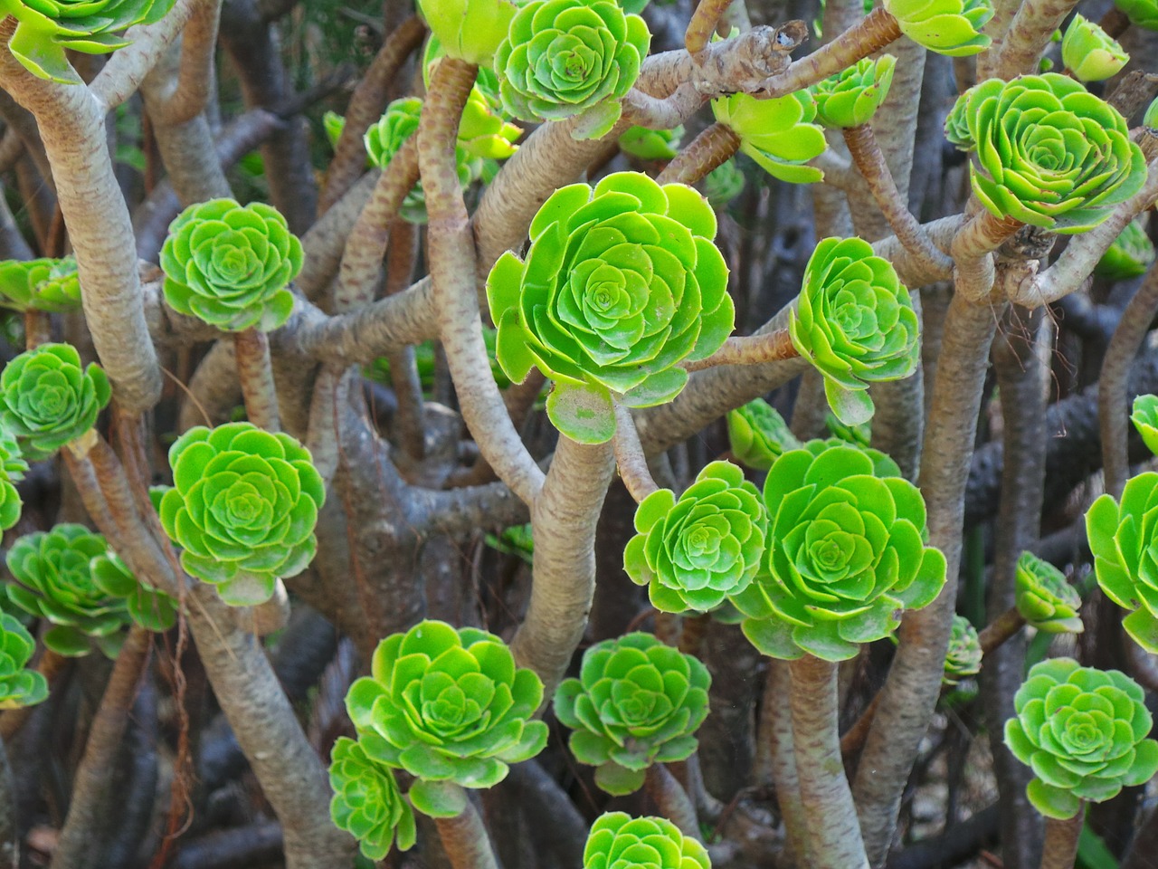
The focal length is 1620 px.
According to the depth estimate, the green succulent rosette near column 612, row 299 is 94 cm from the camera.
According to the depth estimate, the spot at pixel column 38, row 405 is 124 cm from the camera.
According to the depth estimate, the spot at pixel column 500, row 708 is 120 cm from the camera.
